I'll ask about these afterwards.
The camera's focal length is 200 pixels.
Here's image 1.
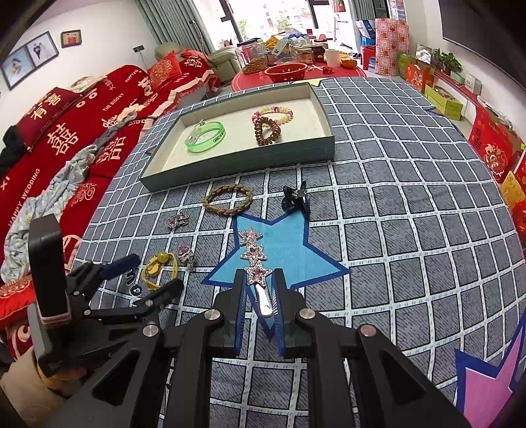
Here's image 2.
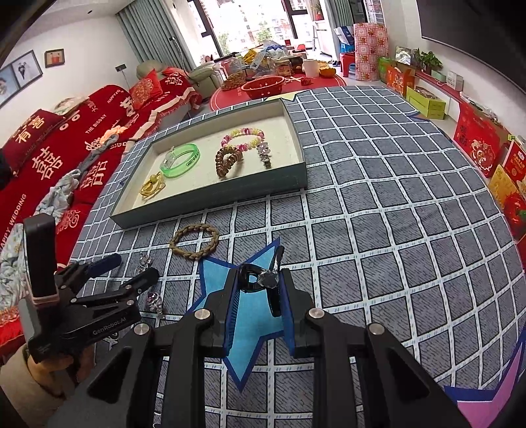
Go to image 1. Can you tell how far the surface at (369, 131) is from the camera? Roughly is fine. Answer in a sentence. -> The depth is 239 mm.
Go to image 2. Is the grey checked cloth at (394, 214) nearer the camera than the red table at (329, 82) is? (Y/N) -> Y.
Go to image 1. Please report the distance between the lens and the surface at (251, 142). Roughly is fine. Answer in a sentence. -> That's 285 mm.
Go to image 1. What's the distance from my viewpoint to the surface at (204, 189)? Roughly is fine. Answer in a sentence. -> I'd estimate 262 mm.
